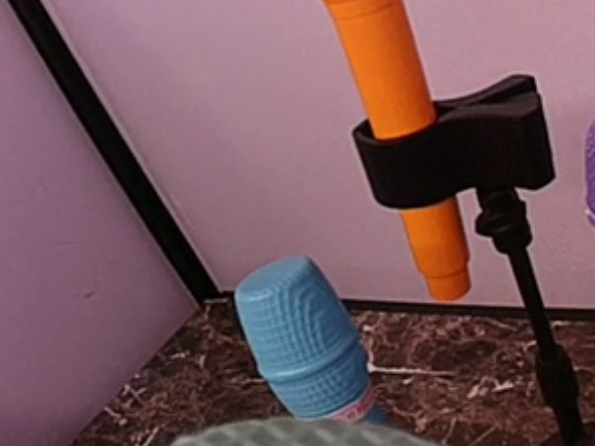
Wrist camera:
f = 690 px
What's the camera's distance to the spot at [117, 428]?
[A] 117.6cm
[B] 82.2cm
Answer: [B] 82.2cm
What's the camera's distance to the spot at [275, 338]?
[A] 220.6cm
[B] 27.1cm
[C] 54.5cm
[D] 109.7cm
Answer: [B] 27.1cm
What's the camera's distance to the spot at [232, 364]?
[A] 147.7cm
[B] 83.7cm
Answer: [B] 83.7cm
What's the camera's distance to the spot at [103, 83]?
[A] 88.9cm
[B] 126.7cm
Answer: [A] 88.9cm
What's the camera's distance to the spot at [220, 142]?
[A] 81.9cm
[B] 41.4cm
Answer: [A] 81.9cm
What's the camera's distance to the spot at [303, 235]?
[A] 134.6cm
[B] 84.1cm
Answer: [B] 84.1cm
